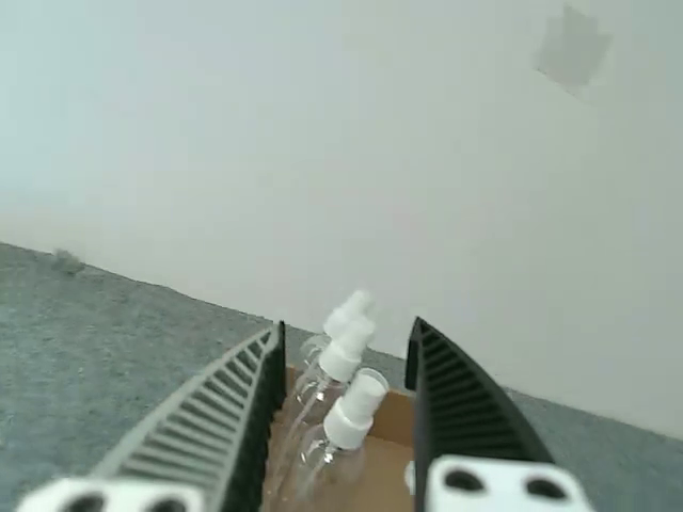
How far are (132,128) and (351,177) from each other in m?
0.231

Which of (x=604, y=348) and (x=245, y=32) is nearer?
(x=245, y=32)

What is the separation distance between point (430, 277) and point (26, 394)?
1.393 feet

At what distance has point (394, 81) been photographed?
1.572 ft

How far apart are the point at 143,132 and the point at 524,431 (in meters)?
0.498

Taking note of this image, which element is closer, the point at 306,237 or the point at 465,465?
the point at 465,465

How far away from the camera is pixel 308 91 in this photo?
481 millimetres

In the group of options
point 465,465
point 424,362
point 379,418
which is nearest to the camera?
point 465,465

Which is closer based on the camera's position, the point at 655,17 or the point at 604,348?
the point at 655,17

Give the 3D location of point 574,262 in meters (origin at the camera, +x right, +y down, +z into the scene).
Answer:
(0.282, 0.004, 0.580)

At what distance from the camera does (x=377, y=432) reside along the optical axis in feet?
1.336

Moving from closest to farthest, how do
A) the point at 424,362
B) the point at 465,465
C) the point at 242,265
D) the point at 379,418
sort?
1. the point at 465,465
2. the point at 424,362
3. the point at 379,418
4. the point at 242,265

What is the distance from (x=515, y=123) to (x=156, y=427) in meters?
0.502

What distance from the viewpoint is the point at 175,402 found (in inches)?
3.72

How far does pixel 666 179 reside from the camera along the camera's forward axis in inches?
21.18

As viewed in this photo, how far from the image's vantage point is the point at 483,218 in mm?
556

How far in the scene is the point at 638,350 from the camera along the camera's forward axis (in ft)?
2.101

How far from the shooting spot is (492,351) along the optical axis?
638mm

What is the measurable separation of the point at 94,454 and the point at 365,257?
1.162 feet

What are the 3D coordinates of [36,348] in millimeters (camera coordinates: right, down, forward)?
(-219, 64, 349)

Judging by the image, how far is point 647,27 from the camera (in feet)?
1.537

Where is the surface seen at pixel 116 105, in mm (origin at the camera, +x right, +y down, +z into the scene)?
(-223, -154, 482)
